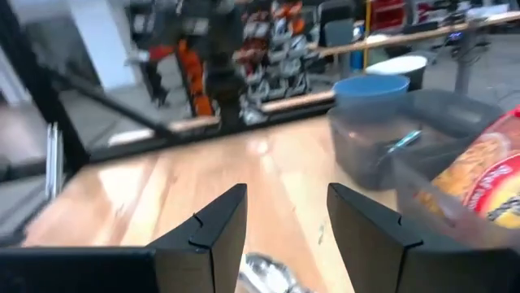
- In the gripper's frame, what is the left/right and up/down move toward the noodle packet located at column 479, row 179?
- 197 mm to the right, 59 mm down.
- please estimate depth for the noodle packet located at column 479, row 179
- 247 mm.
